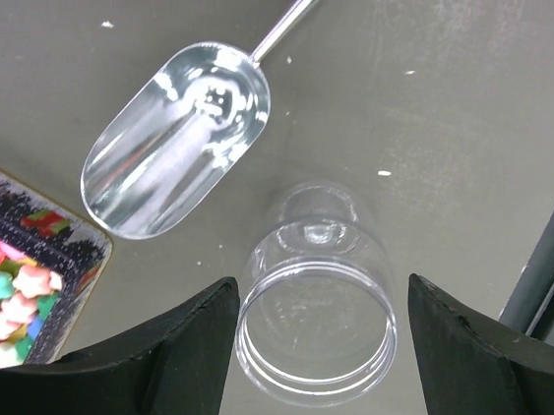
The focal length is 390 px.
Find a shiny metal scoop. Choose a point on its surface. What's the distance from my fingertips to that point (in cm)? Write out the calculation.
Where the fingertips would meet: at (321, 286), depth ≈ 14.9 cm
Shiny metal scoop: at (199, 113), depth ≈ 19.8 cm
Ahead = object depth - fingertip depth = 19.8 - 14.9 = 4.9 cm
Right of the fingertips ≈ -6.3 cm
Down from the fingertips ≈ -8.3 cm
Straight-line distance = √(ahead² + right² + down²) = √(4.9² + (-6.3)² + (-8.3)²) = 11.5 cm
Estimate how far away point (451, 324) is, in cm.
9.8
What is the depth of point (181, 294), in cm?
28.4
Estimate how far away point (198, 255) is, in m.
0.273
